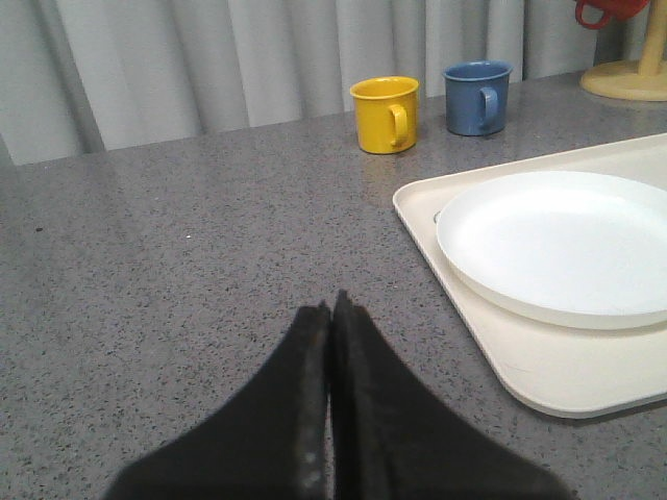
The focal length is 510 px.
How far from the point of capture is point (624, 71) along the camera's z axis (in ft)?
2.30

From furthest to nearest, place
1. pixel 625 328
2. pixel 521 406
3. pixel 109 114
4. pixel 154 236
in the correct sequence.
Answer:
pixel 109 114
pixel 154 236
pixel 625 328
pixel 521 406

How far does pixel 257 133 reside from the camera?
2.298 ft

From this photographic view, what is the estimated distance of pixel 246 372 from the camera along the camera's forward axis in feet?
1.02

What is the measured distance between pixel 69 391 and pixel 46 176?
0.42 metres

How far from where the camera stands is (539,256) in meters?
0.37

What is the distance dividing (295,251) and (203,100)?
0.38 metres

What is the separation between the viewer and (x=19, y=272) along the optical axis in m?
0.45

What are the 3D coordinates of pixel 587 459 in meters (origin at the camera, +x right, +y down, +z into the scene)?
(0.117, 0.108, 0.238)

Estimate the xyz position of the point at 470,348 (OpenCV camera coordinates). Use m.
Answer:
(0.081, 0.073, 0.307)

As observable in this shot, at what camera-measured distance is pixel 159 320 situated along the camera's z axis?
0.37 metres

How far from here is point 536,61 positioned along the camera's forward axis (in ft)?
2.48

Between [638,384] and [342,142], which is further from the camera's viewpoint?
[342,142]

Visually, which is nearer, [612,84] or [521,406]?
[521,406]

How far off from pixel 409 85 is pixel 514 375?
38.7 cm

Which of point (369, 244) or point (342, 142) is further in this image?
point (342, 142)

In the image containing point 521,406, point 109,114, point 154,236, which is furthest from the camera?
point 109,114

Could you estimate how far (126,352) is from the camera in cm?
34.2

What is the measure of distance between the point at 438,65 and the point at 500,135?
0.19 m

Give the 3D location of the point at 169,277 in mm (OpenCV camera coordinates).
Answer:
(-133, 41, 414)

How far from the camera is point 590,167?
48.8 centimetres

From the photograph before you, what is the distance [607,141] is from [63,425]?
0.54 metres

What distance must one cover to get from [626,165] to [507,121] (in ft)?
0.56
